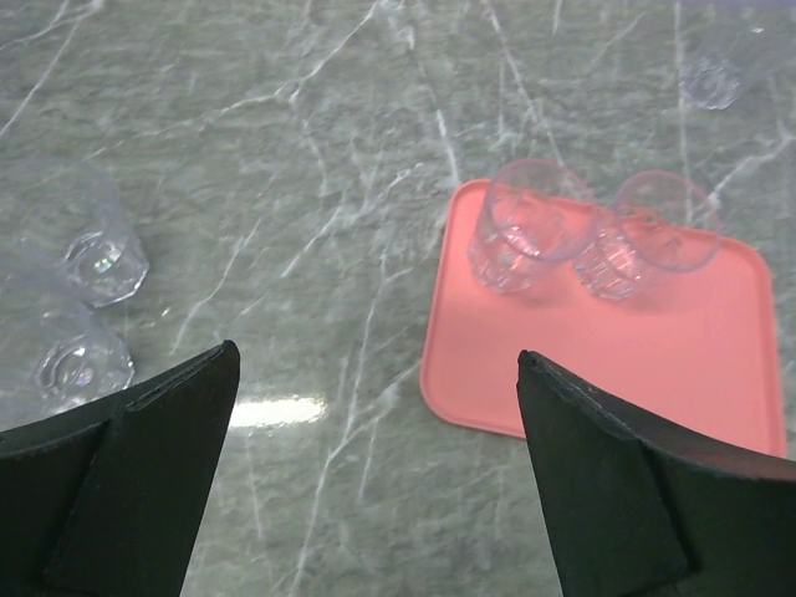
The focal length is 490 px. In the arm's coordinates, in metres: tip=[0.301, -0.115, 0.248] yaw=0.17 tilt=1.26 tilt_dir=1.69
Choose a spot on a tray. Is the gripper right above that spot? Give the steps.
Tray: at (687, 348)
Going straight down, the gripper lands at: (344, 439)
Offset right in the picture ~ 0.293 m
Offset up in the picture ~ 0.083 m
Picture right, in the arm's axes = (cos(yaw), sin(yaw)) = (cos(0.17), sin(0.17)) = (0.986, 0.169)
Picture up, in the arm's axes = (-sin(yaw), cos(yaw)) = (-0.169, 0.986)
Move = offset right * picture right + offset up * picture up = 0.293 * (0.986, 0.169) + 0.083 * (-0.169, 0.986) = (0.275, 0.131) m
Goal = tip + move = (0.301, -0.115) + (0.275, 0.131) = (0.576, 0.016) m
Length of the move = sqrt(0.275**2 + 0.131**2) = 0.305 m
Lined up (within 0.02 m)? 0.305 >= 0.02, so no
